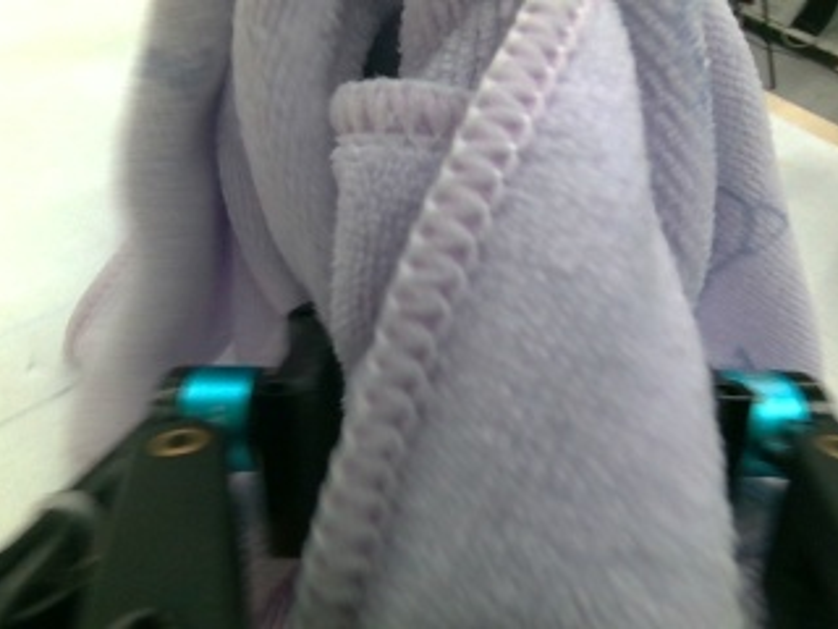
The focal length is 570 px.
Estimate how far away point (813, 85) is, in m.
2.427
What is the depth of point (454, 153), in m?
0.059
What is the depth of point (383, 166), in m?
0.066
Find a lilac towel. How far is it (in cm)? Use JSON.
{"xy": [514, 208], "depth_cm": 5.8}
